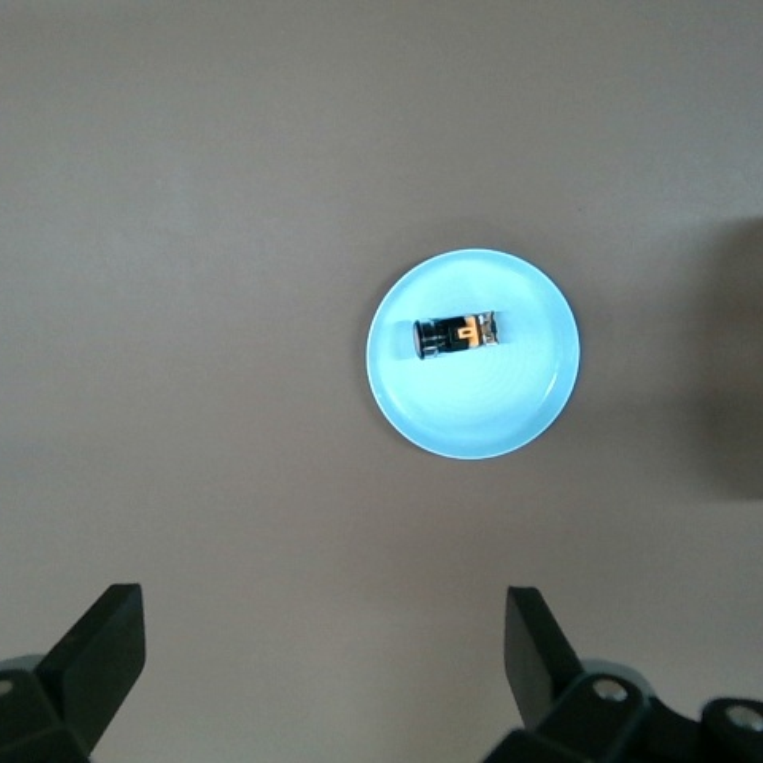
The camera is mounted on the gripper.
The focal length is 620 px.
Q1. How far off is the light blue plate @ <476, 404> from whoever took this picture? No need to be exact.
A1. around 563 mm

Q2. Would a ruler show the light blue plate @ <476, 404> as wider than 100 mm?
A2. yes

